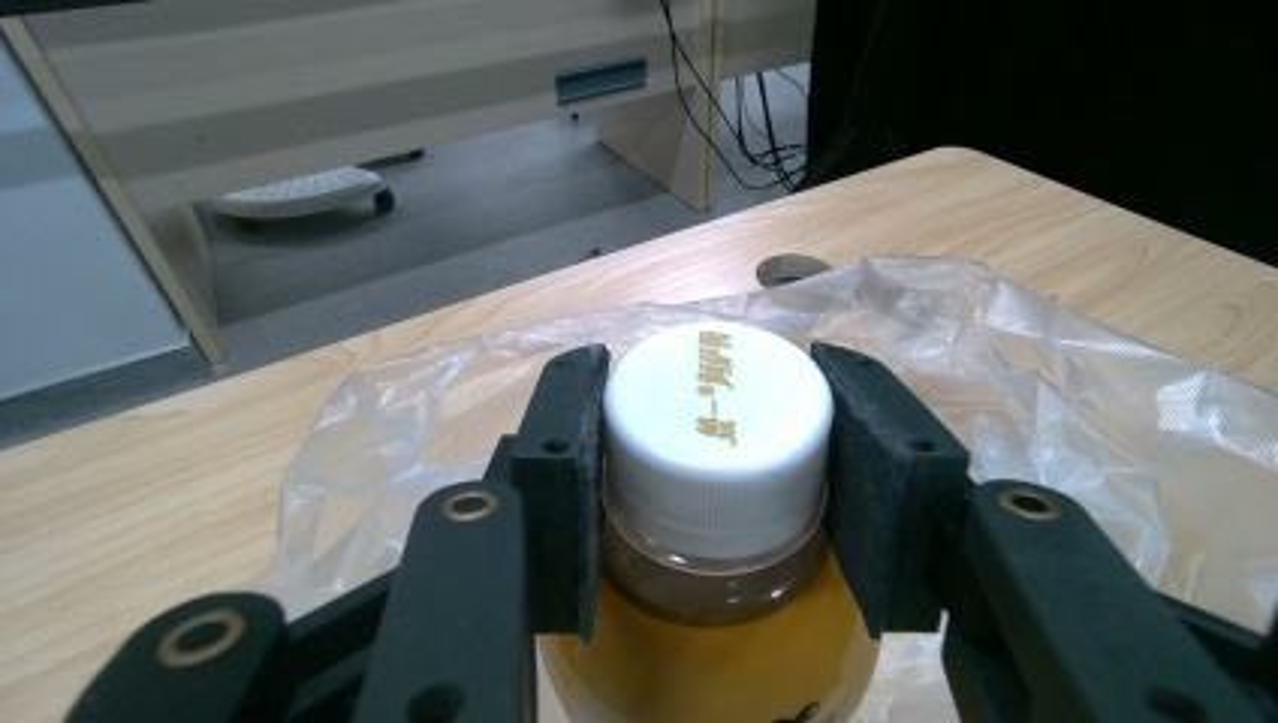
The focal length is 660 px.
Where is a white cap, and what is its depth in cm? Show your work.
Position in the image: (715, 396)
Edge pixels: (607, 441), (824, 441)
Size in pixels = 824 - 607 = 217 px
Actual size ~ 2.8 cm
Distance from the camera = focal length * actual size / size in pixels = 660 * 2.8 / 217 = 8.5 cm
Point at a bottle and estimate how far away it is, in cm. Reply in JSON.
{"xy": [730, 640], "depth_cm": 8.6}
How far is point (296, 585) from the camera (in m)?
0.149
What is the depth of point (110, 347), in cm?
117.2
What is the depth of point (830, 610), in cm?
9.1
